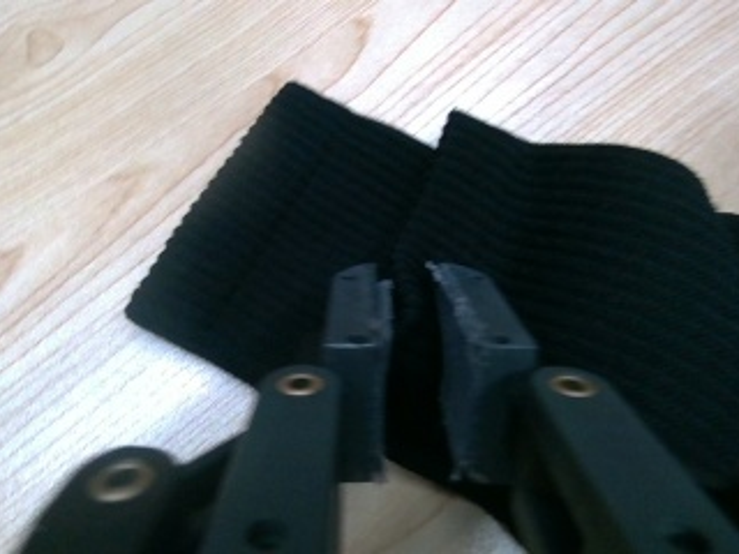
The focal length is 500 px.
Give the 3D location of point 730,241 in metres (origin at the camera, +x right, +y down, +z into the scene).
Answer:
(0.068, -0.007, 0.095)

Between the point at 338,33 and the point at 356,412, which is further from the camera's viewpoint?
the point at 338,33

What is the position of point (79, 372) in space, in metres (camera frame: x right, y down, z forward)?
(-0.067, 0.022, 0.114)

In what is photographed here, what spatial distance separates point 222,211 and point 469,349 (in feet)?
0.20

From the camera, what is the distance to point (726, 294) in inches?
3.48

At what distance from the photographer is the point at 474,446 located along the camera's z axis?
0.07m

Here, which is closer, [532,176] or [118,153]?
[532,176]

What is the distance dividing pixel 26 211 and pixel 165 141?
1.58 inches

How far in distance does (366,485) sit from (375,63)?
0.12 meters

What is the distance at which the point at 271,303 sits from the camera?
0.329 feet

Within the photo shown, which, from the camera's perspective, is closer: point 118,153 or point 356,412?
point 356,412

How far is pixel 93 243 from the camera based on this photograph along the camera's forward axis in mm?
126

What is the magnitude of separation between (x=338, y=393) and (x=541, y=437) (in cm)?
2.6

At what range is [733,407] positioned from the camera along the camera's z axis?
8.0 cm

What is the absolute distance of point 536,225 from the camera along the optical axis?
4.11 inches

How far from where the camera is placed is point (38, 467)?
4.18 inches

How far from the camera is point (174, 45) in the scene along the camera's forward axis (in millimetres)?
150
